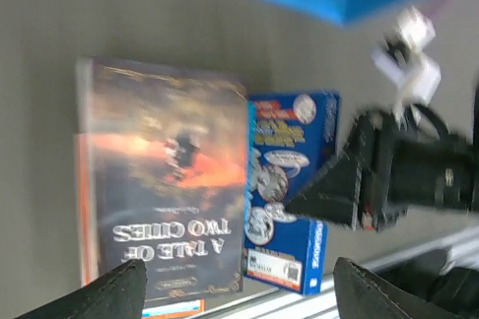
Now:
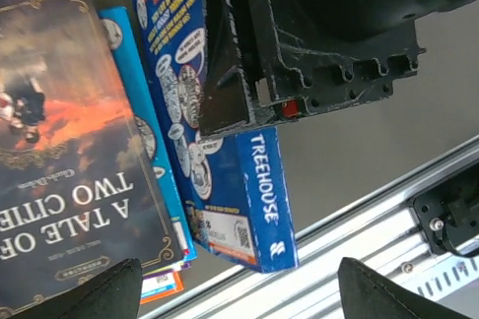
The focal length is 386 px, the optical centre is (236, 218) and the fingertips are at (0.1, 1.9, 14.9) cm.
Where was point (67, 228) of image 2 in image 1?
[179, 251]
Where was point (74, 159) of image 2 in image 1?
[200, 201]
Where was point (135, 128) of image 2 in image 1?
[244, 192]
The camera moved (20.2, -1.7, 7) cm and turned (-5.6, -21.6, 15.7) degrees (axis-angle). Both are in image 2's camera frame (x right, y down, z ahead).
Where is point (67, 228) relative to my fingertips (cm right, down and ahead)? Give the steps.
In image 1: (179, 251)
Lens distortion: small
Corrected for the turn = (179, 251) rotated by (5.6, 21.6, -15.7) degrees = (331, 208)
Disparity in x = 331 - 67 = 264 px
Pixels from centre = 331 - 236 = 95 px
Depth = (focal length * move right - pixels from centre * move ahead) / disparity = (386 * 20.2 - 95 * 7) / 264 = (7797.2 - 665) / 264 = 7132.2 / 264 = 27.0 cm
Right of the camera = (x - centre x) * depth / focal length = (67 - 236) * 27.0 / 386 = -11.8 cm
Down from the camera = (y - centre y) * depth / focal length = (228 - 218) * 27.0 / 386 = 0.7 cm
Offset = (right, down, depth) - fingertips = (-11.8, 0.7, 27.0) - (0.1, 1.9, 14.9) = (-11.9, -1.2, 12.1) cm
Between the fingers? no
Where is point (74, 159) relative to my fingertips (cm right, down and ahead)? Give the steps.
In image 1: (200, 201)
Lens distortion: small
Corrected for the turn = (200, 201) rotated by (5.6, 21.6, -15.7) degrees = (338, 152)
Disparity in x = 338 - 74 = 264 px
Pixels from centre = 338 - 236 = 102 px
Depth = (focal length * move right - pixels from centre * move ahead) / disparity = (386 * 20.2 - 102 * 7) / 264 = (7797.2 - 714) / 264 = 7083.2 / 264 = 26.8 cm
Right of the camera = (x - centre x) * depth / focal length = (74 - 236) * 26.8 / 386 = -11.2 cm
Down from the camera = (y - centre y) * depth / focal length = (159 - 218) * 26.8 / 386 = -4.1 cm
Offset = (right, down, depth) - fingertips = (-11.2, -4.1, 26.8) - (0.1, 1.9, 14.9) = (-11.3, -6.0, 11.9) cm
Between the fingers? no
